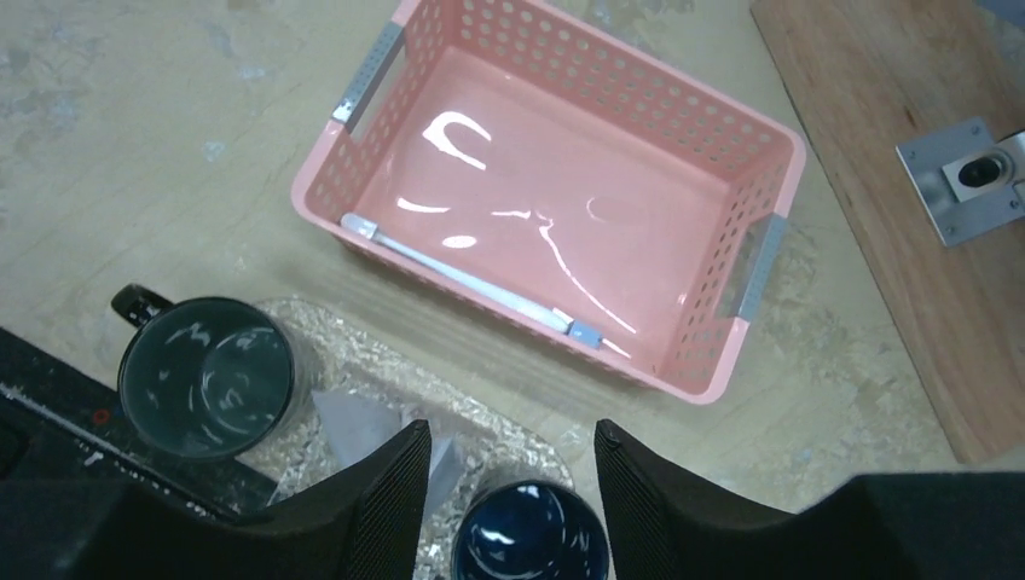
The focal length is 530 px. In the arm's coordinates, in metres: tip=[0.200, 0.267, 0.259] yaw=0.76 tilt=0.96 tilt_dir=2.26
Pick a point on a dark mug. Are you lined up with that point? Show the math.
Dark mug: at (215, 373)
Spot straight below the gripper: (477, 418)
Offset right in the image: about -0.179 m
Offset up in the image: about 0.029 m
Image right, in the arm's axes = (cos(yaw), sin(yaw)) = (cos(0.76), sin(0.76)) = (0.725, 0.689)
Image up, in the arm's axes = (-sin(yaw), cos(yaw)) = (-0.689, 0.725)
Move = offset right * image right + offset up * image up = -0.179 * (0.725, 0.689) + 0.029 * (-0.689, 0.725) = (-0.150, -0.102) m
Target = tip + move = (0.200, 0.267) + (-0.150, -0.102) = (0.050, 0.165) m
Distance to move = sqrt((-0.150)^2 + (-0.102)^2) = 0.181 m
Lined up (within 0.02 m)? 0.181 >= 0.02, so no
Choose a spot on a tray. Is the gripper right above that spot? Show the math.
Tray: at (545, 160)
Spot straight below the gripper: (477, 418)
Offset right in the image: about 0.052 m
Offset up in the image: about 0.204 m
Image right, in the arm's axes = (cos(yaw), sin(yaw)) = (cos(0.76), sin(0.76)) = (0.725, 0.689)
Image up, in the arm's axes = (-sin(yaw), cos(yaw)) = (-0.689, 0.725)
Move = offset right * image right + offset up * image up = 0.052 * (0.725, 0.689) + 0.204 * (-0.689, 0.725) = (-0.103, 0.184) m
Target = tip + move = (0.200, 0.267) + (-0.103, 0.184) = (0.097, 0.451) m
Distance to move = sqrt((-0.103)^2 + 0.184^2) = 0.211 m
Lined up (within 0.02 m)? 0.211 >= 0.02, so no
